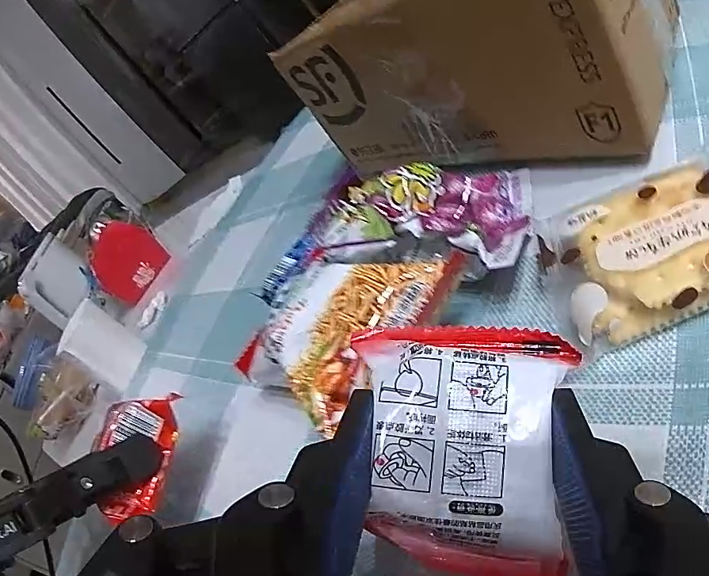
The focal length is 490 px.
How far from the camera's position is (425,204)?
0.234m

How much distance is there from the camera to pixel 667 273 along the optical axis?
0.141 m

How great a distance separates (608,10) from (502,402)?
157 millimetres

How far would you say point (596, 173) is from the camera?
21.4cm

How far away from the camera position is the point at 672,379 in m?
0.135

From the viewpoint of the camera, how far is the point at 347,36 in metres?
0.242

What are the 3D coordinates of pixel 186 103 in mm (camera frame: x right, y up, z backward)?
(-1085, 1110, -2743)

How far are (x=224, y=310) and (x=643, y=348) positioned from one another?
321 mm

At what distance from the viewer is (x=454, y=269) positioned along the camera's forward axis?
0.186 metres

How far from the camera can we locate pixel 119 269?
0.905 m

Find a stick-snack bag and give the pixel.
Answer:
(360, 323)

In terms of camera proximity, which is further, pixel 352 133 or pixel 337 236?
pixel 352 133

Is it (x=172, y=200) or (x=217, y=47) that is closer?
(x=217, y=47)

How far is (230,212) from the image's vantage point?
548 mm

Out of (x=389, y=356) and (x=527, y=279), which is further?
(x=527, y=279)

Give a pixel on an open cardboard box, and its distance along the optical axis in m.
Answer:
[479,70], 0.210 m

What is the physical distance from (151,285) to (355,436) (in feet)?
3.115

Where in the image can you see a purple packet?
(447,212)

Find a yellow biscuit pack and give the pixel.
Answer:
(661,244)

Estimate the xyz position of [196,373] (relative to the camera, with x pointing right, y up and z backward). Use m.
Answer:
(-0.126, -0.065, -0.364)

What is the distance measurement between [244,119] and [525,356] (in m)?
2.791
